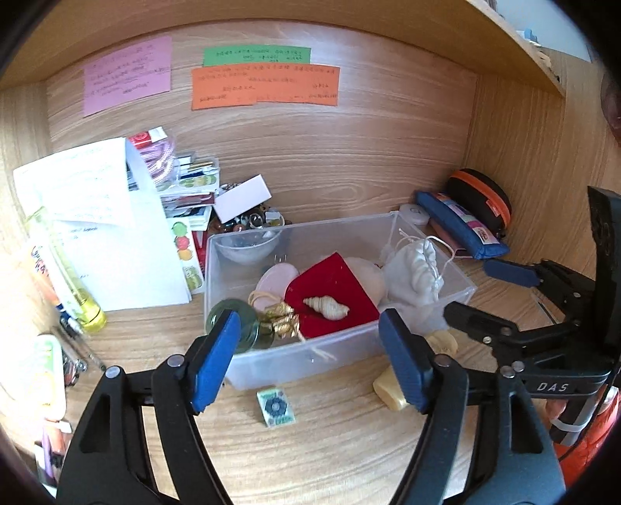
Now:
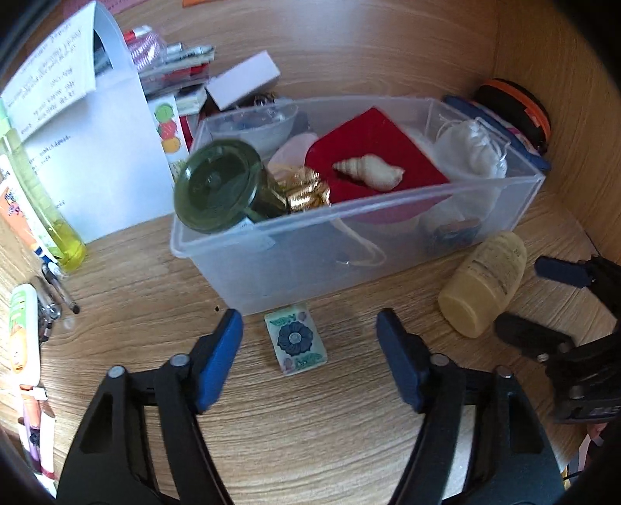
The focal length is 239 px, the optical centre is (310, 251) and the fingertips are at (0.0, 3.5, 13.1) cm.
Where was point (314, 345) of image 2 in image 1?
[287, 411]
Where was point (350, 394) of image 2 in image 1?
[309, 442]
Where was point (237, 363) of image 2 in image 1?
[237, 419]
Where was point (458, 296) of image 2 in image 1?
[387, 386]
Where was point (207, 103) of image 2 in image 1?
[213, 216]
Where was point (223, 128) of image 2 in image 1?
[225, 242]
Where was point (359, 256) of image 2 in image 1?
[318, 360]
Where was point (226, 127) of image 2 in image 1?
[227, 241]
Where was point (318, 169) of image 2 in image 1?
[293, 305]
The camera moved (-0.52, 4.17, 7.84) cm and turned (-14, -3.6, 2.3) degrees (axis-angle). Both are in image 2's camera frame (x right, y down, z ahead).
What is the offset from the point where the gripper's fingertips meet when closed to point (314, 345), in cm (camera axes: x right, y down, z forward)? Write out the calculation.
Same point in image 1: (287, 411)
Lens distortion: too large to triangulate
Depth: about 11.9 cm
Right of the camera: about 0.2 cm
Down from the camera: about 4.9 cm
From the fingertips = (right, down, depth) - fingertips = (0.2, 4.9, 11.9) - (0.0, 3.5, 13.1) = (0.2, 1.4, -1.2) cm
If I closed now, would that point be between the fingertips? maybe
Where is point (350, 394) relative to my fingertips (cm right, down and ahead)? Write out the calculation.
Same point in image 1: (309, 442)
Lens distortion: too large to triangulate
Depth: about 11.1 cm
Right of the camera: about 2.1 cm
Down from the camera: about 7.7 cm
From the fingertips = (right, down, depth) - fingertips = (2.1, 7.7, 11.1) - (0.0, 3.5, 13.1) = (2.1, 4.2, -2.0) cm
If I closed now, would that point be between the fingertips? no
